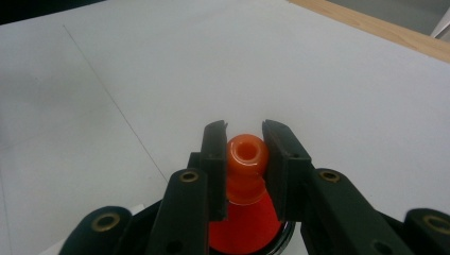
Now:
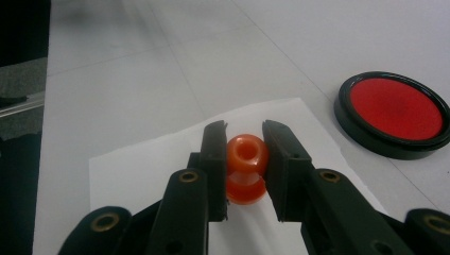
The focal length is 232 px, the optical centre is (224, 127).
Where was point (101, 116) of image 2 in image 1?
out of view
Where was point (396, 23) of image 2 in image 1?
[262, 75]
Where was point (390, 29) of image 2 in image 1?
[255, 83]
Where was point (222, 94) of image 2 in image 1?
[47, 217]
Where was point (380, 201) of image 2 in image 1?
out of view
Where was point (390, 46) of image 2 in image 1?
[253, 105]
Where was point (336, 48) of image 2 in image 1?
[198, 118]
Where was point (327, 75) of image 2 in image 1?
[181, 161]
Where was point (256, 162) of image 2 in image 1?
moved
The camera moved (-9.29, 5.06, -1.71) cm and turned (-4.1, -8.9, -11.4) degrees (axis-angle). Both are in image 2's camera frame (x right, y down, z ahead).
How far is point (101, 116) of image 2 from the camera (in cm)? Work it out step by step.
In image 1: out of view, so can't triangulate
Estimated depth ~ 16.6 cm
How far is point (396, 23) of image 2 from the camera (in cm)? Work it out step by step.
In image 1: (262, 75)
Lens distortion: small
Corrected for the turn = (262, 75) rotated by (4.1, 8.9, 11.4) degrees = (313, 68)
Parallax in x = 313 - 396 = -83 px
Pixels from centre = 313 - 224 = 89 px
Depth = (focal length * move right - pixels from centre * move ahead) / parallax = (232 * (-9.29) - 89 * (-1.71)) / (-83) = (-2155.28 - (-152.19)) / (-83) = -2003.09 / (-83) = 24.1 cm
